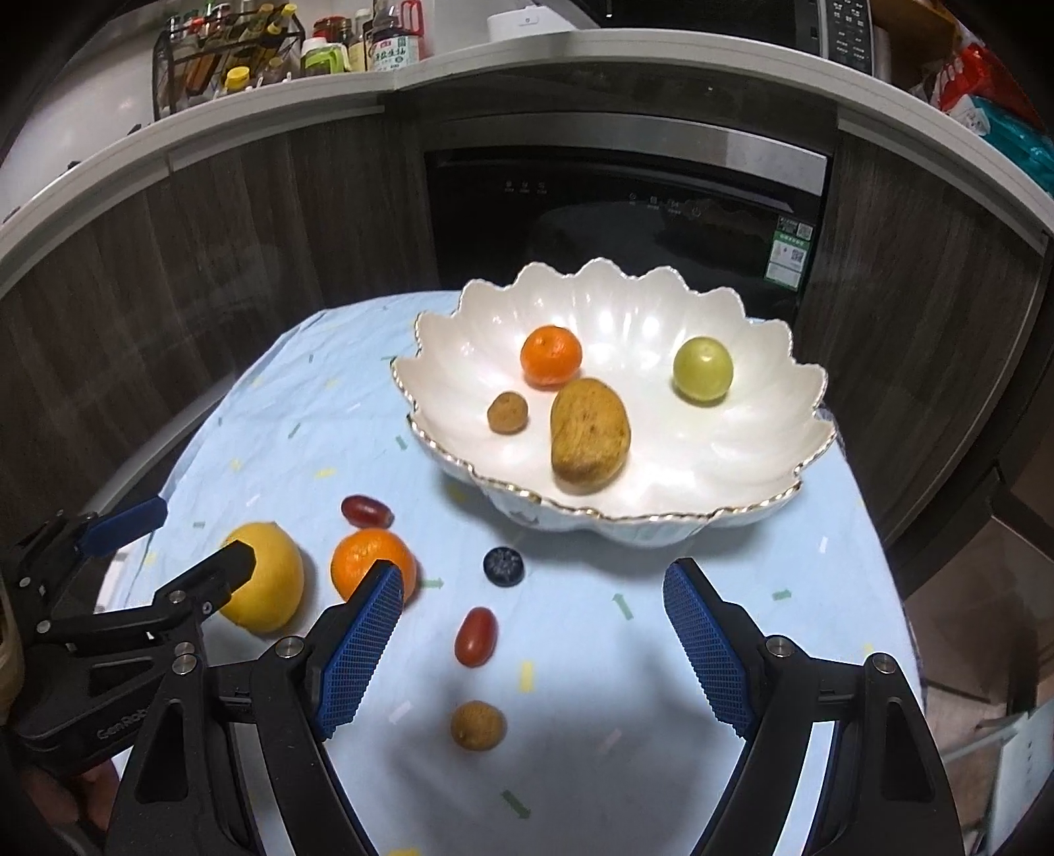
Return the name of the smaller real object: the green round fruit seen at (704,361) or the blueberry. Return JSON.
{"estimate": "blueberry"}
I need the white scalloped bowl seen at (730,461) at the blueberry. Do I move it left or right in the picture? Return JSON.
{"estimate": "left"}
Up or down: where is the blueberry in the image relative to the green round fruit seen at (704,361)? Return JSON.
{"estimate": "down"}
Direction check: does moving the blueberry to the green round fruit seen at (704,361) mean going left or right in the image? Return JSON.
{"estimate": "right"}
